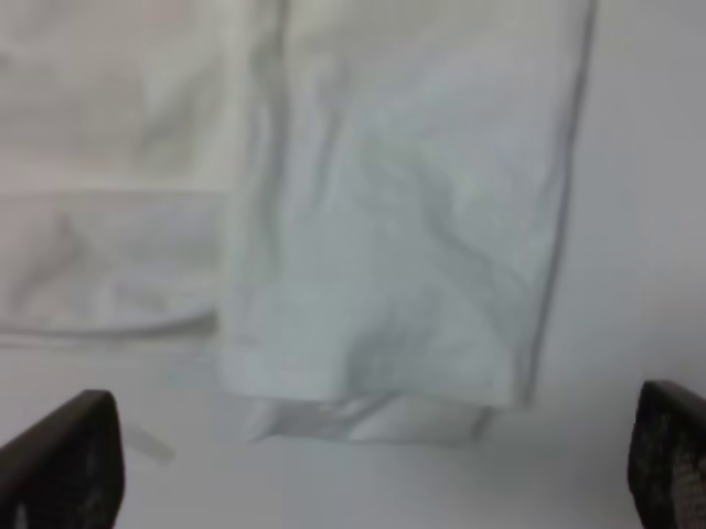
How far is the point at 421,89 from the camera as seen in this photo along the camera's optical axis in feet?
1.021

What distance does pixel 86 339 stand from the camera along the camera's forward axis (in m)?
0.308

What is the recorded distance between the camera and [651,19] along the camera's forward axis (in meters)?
0.334

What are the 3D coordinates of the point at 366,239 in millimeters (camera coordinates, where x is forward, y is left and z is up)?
(316, -5, 12)

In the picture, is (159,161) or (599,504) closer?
(159,161)

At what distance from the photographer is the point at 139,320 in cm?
31.0

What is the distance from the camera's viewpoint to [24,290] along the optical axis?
29.7 cm

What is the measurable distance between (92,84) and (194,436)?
0.169 meters

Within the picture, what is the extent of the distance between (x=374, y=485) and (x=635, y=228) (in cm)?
19.4

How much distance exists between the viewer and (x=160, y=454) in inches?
12.95

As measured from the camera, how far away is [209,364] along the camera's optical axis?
32.3 cm

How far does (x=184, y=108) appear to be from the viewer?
0.950 ft

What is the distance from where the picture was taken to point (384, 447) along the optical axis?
1.161 feet

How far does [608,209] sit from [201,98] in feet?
0.695

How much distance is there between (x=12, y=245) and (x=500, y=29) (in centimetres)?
23.9

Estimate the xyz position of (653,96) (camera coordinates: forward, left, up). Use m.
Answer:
(0.344, -0.151, 0.086)

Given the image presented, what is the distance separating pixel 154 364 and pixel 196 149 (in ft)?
0.338

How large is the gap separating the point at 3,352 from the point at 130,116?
0.394 ft

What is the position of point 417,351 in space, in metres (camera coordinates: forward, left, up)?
(0.336, -0.031, -0.043)

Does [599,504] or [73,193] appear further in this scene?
[599,504]
